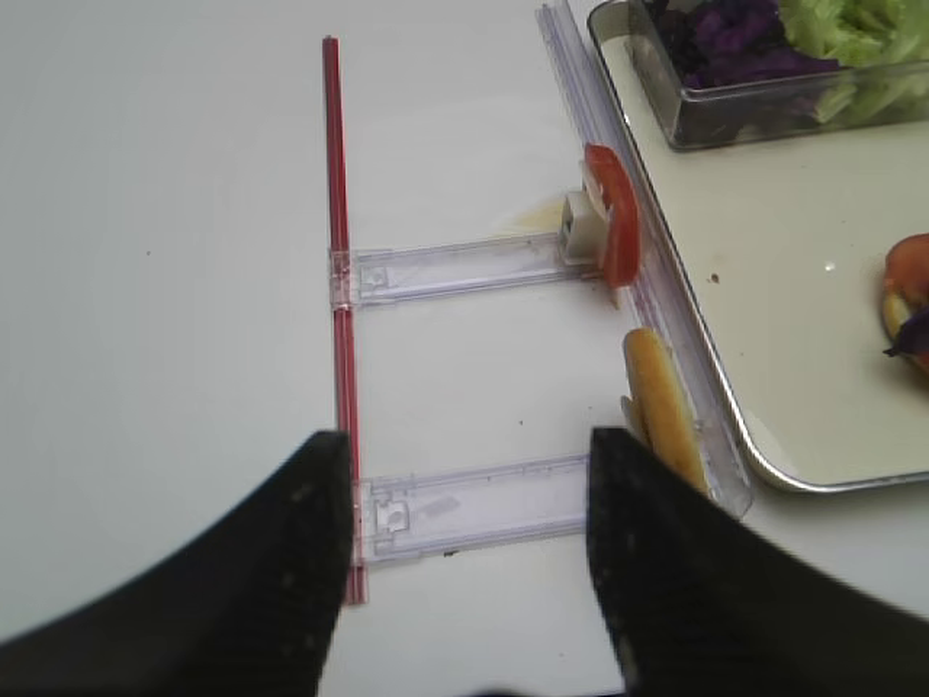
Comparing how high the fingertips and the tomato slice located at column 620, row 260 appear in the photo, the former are lower.
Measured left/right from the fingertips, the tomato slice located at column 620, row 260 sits 0.08 m to the right.
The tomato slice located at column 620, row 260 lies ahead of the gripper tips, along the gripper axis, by 0.25 m.
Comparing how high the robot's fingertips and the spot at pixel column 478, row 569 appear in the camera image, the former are higher.
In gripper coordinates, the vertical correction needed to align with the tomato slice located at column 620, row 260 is 0.04 m down.
